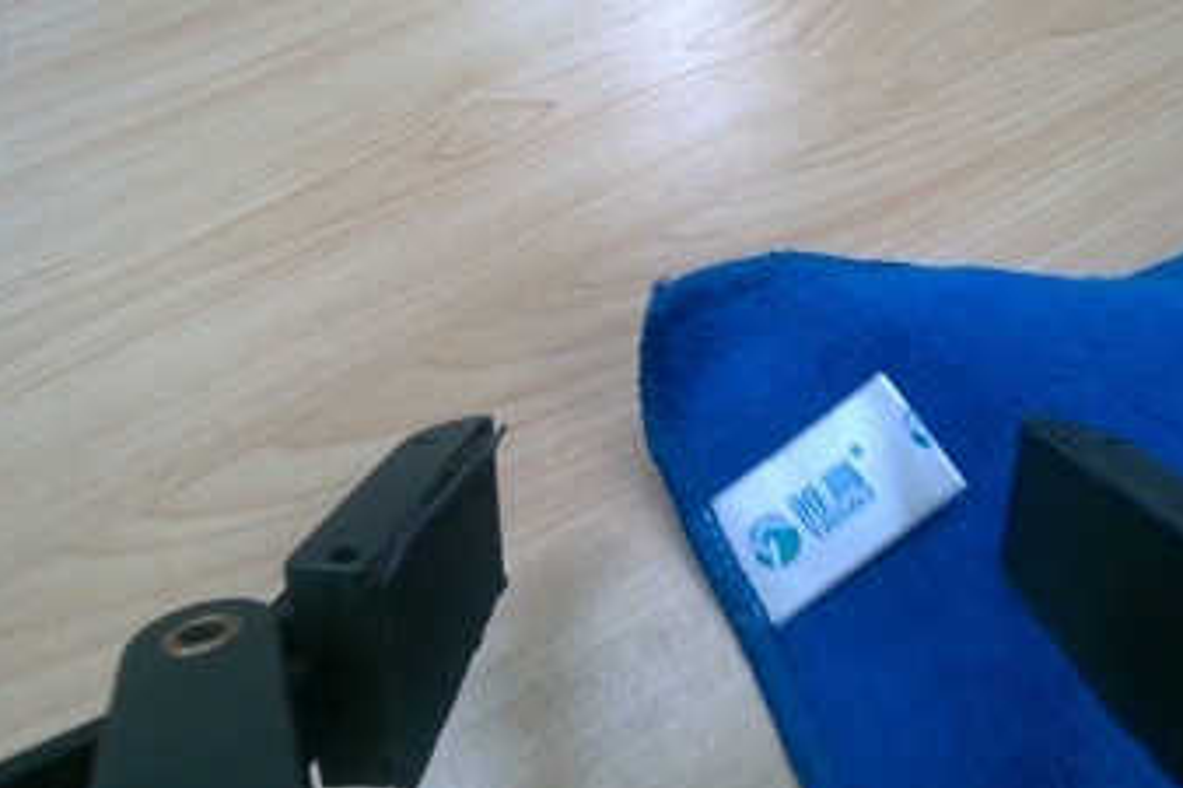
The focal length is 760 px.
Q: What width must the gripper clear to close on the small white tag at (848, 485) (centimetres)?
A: 2.4 cm
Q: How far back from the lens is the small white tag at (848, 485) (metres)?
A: 0.127 m
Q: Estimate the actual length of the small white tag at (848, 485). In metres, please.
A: 0.036 m
